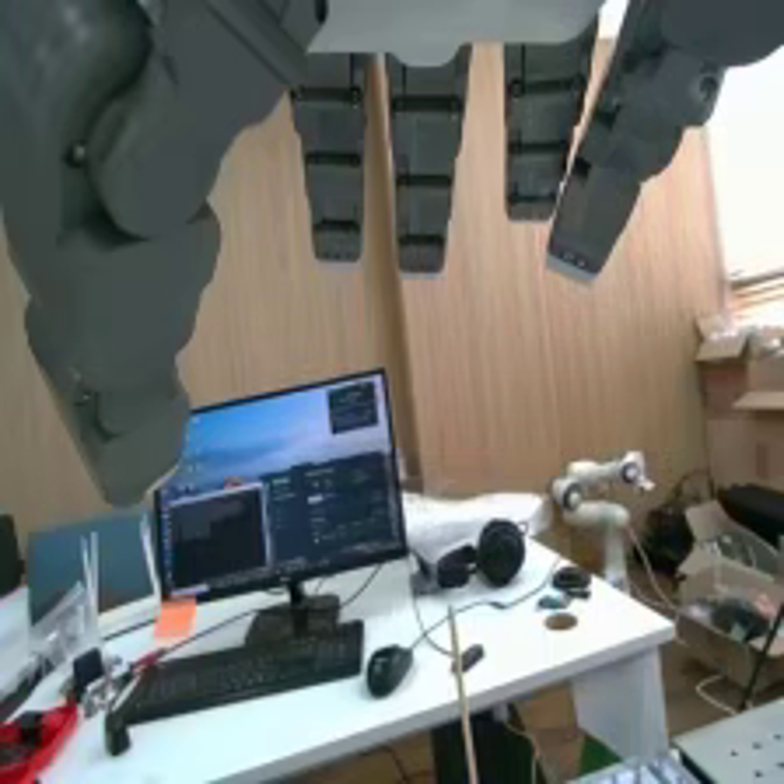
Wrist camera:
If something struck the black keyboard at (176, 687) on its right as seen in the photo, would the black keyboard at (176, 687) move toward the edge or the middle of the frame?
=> the edge
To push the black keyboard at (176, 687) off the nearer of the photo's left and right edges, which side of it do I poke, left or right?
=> right
